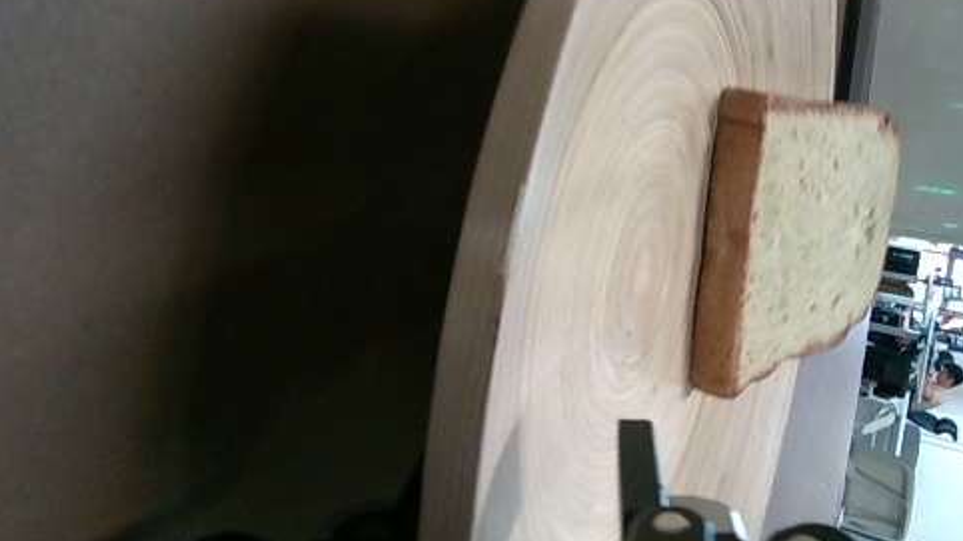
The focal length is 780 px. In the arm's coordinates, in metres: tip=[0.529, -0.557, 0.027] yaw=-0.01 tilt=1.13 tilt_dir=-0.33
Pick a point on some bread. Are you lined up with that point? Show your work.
Bread: at (800, 198)
Going straight down, the gripper lands at: (512, 452)
Error right in the picture ≈ 0.184 m
Error up in the picture ≈ -0.008 m (measured in the arm's xy plane; from this camera angle, the point appears above the landing spot)
Picture right, in the arm's axes = (cos(yaw), sin(yaw)) = (cos(-0.01), sin(-0.01)) = (1.000, -0.010)
Picture up, in the arm's axes = (-sin(yaw), cos(yaw)) = (0.010, 1.000)
Move = error right * picture right + error up * picture up = 0.184 * (1.000, -0.010) + (-0.008) * (0.010, 1.000) = (0.184, -0.010) m
New position = tip + move = (0.529, -0.557) + (0.184, -0.010) = (0.713, -0.567) m
Length of the move = sqrt(0.184^2 + (-0.010)^2) = 0.184 m
Lined up (within 0.02 m)? 0.184 >= 0.02, so no
